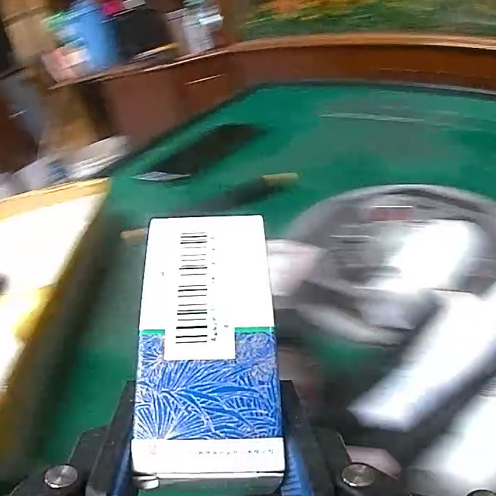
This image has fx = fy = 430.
breadth of the box at pixel (209, 397):
0.033 metres
the box at pixel (209, 397) depth from viewpoint:
0.096 metres
range the box at pixel (209, 397) to the black phone at pixel (220, 141):
0.468 metres
